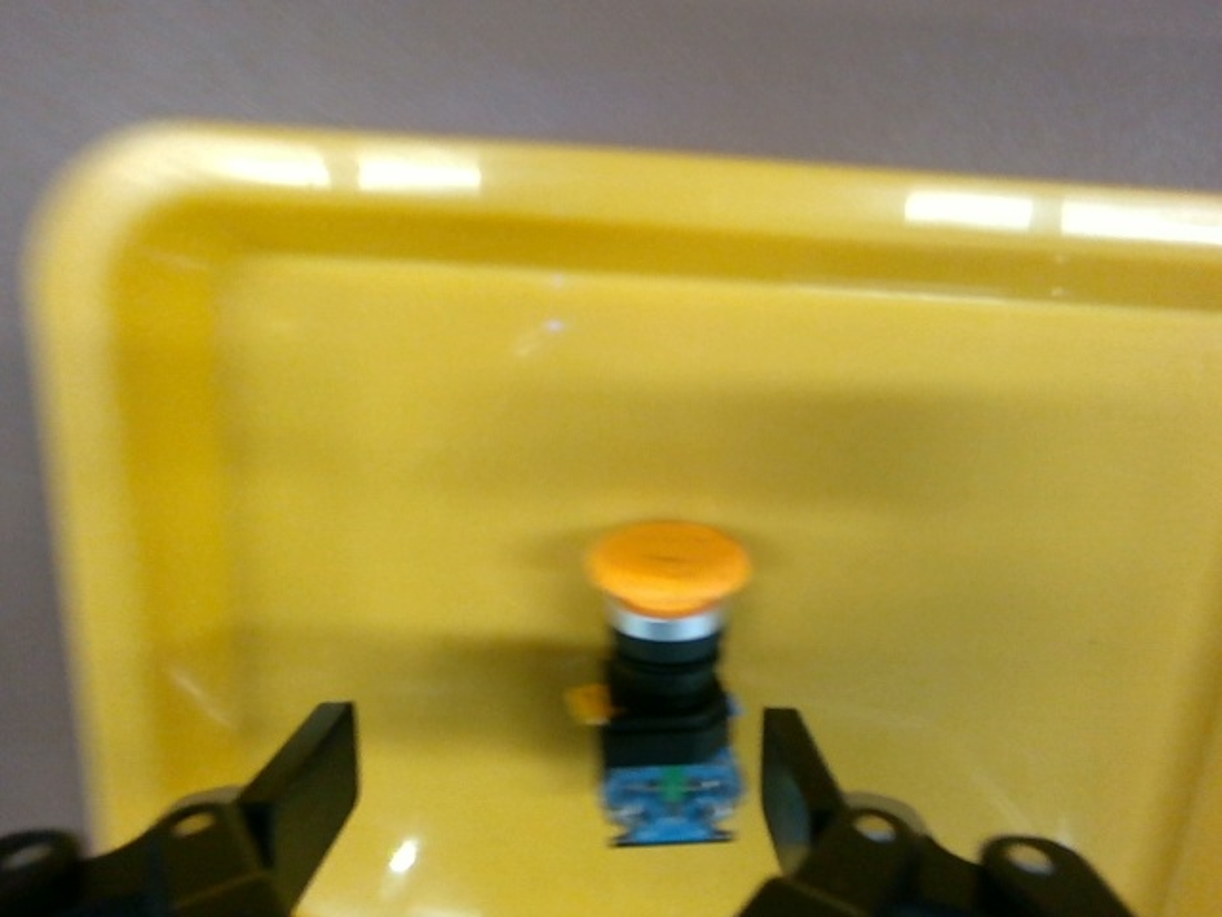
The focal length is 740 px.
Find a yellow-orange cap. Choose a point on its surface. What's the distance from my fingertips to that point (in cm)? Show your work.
Where the fingertips would meet: pixel (567, 730), depth: about 16.4 cm
Yellow-orange cap: pixel (663, 568), depth: about 17.6 cm
Forward = object depth - fingertip depth = 17.6 - 16.4 = 1.2 cm
Right of the fingertips: about 2.2 cm
Down from the fingertips: about -3.4 cm
Straight-line distance = sqrt(forward^2 + right^2 + down^2) = sqrt(1.2^2 + 2.2^2 + (-3.4)^2) = 4.2 cm
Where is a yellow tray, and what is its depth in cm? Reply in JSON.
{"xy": [363, 373], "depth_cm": 18.4}
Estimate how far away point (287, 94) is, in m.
0.169
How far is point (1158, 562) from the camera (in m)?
0.207
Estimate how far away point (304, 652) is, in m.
0.201
